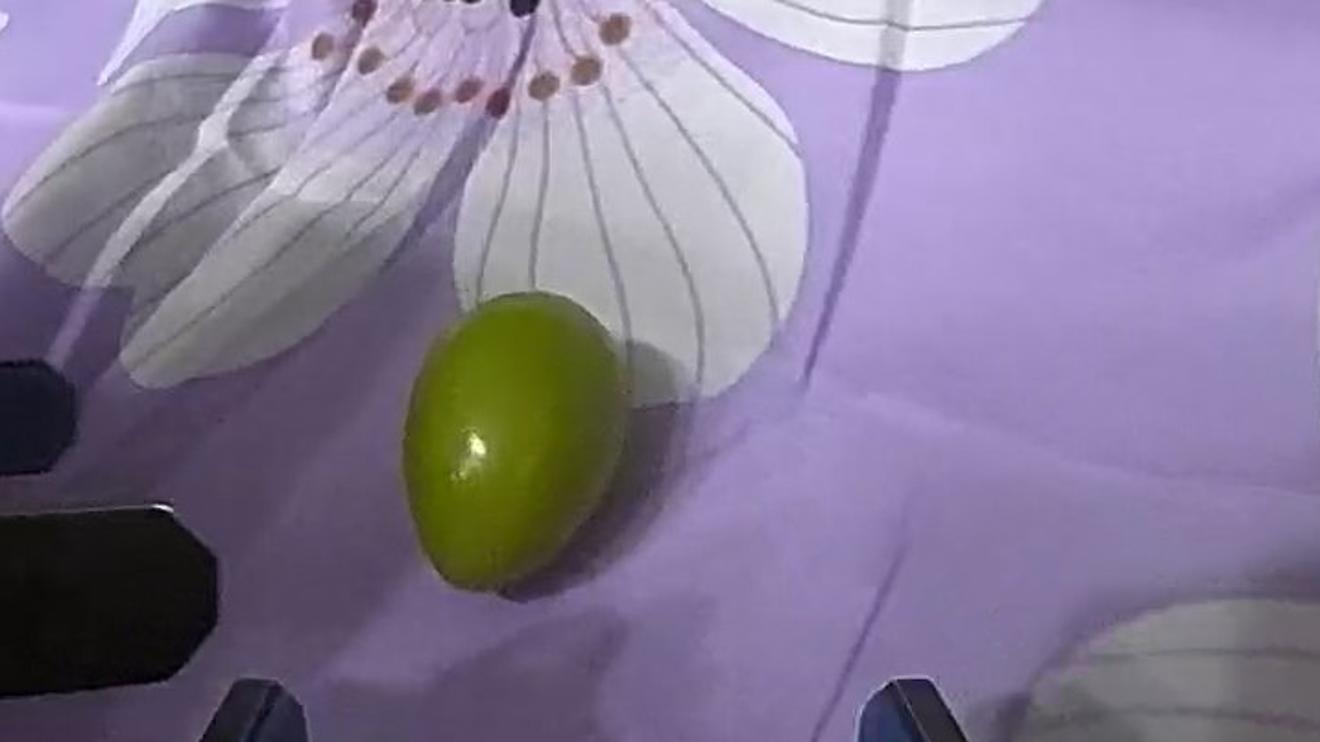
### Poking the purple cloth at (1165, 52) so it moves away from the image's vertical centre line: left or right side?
left

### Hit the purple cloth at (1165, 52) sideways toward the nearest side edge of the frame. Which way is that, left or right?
right

